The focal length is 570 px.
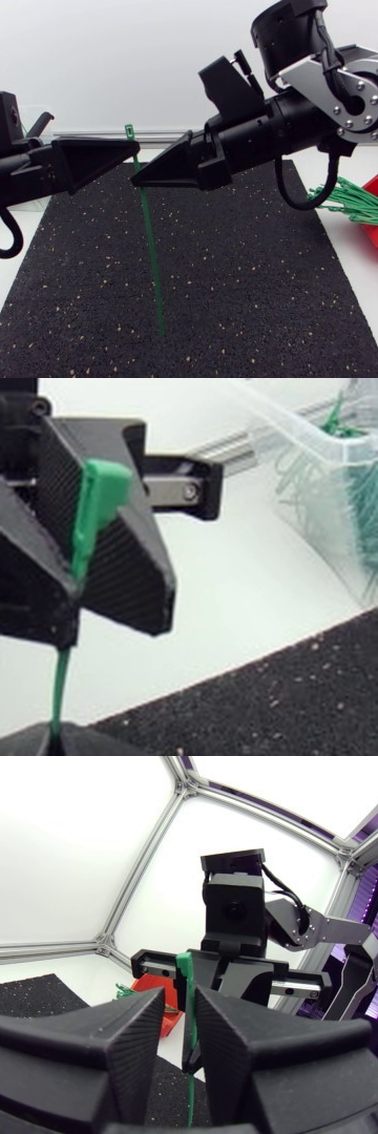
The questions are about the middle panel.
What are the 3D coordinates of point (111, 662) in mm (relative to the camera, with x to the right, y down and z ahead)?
(-72, 89, 526)

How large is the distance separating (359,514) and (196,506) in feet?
0.899

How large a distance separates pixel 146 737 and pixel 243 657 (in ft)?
0.375

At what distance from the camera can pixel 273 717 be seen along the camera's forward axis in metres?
0.415

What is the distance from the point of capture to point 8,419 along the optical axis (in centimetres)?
15.9

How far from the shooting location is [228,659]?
0.492 meters

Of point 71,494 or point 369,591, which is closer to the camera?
point 71,494

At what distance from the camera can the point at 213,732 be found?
1.371 feet

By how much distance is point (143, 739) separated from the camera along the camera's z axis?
0.427 metres

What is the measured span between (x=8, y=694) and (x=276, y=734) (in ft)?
0.880

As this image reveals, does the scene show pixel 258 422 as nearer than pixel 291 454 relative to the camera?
No

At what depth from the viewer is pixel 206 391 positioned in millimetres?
746

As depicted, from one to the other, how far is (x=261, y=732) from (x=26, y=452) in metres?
0.306

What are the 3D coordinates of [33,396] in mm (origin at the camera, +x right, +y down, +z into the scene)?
(-47, -54, 168)

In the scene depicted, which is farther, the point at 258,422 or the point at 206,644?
the point at 258,422

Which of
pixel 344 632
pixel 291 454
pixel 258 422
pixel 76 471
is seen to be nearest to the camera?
pixel 76 471

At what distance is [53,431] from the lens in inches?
5.42

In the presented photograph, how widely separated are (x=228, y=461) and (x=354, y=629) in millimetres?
370

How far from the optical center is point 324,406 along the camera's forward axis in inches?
31.17

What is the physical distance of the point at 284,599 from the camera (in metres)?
0.538

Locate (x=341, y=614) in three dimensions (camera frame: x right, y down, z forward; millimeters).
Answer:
(139, 41, 501)

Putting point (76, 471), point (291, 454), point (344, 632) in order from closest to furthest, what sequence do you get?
1. point (76, 471)
2. point (344, 632)
3. point (291, 454)

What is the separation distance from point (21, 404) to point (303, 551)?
46.3 cm
